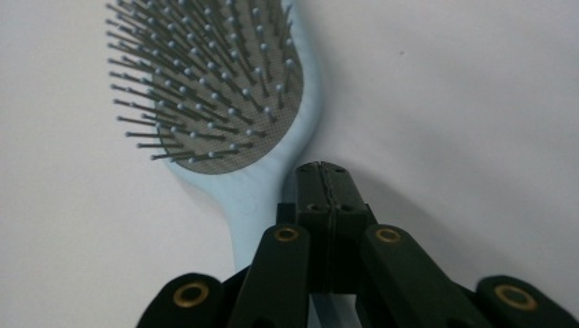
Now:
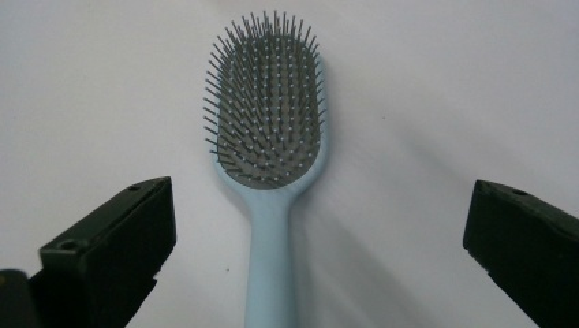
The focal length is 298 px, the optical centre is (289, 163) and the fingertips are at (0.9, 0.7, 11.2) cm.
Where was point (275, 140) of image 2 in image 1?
[228, 90]
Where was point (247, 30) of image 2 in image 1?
out of view
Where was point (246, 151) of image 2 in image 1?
[192, 120]
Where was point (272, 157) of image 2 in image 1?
[232, 119]
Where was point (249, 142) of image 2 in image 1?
[193, 107]
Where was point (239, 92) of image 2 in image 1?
[165, 32]
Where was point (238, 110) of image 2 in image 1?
[167, 63]
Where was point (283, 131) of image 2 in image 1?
[238, 73]
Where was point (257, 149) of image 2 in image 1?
[206, 112]
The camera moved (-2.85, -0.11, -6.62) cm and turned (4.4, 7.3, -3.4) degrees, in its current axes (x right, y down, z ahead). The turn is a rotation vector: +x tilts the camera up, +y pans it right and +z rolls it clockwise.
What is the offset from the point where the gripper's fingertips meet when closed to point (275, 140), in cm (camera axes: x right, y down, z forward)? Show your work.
In image 1: (228, 90)
Lens distortion: small
Corrected for the turn = (228, 90) rotated by (-4.4, -7.3, 3.4) degrees = (192, 107)
Shift in x = 192 - 275 = -83 px
Pixels from centre = 192 - 289 = -97 px
Depth = (focal length × move right - pixels from centre × move ahead) / shift = (298 × (-2.85) - (-97) × (-6.62)) / (-83) = (-849.3 - 642.14) / (-83) = -1491.44 / (-83) = 18.0 cm
Right of the camera = (x - centre x) × depth / focal length = (275 - 289) × 18.0 / 298 = -0.8 cm
Down from the camera = (y - centre y) × depth / focal length = (140 - 163) × 18.0 / 298 = -1.4 cm
Offset = (right, down, depth) - fingertips = (-0.8, -1.4, 18.0) - (0.9, 0.7, 11.2) = (-1.7, -2.1, 6.8) cm
Between the fingers? no
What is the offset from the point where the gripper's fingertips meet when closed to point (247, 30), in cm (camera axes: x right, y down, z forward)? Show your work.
In image 1: out of view, so can't triangulate
Depth by eye ≈ 19.9 cm
Right of the camera = (x - centre x) × depth / focal length = (247 - 289) × 19.9 / 298 = -2.8 cm
Down from the camera = (y - centre y) × depth / focal length = (30 - 163) × 19.9 / 298 = -8.9 cm
Offset = (right, down, depth) - fingertips = (-2.8, -8.9, 19.9) - (0.9, 0.7, 11.2) = (-3.7, -9.6, 8.7) cm
Between the fingers? no
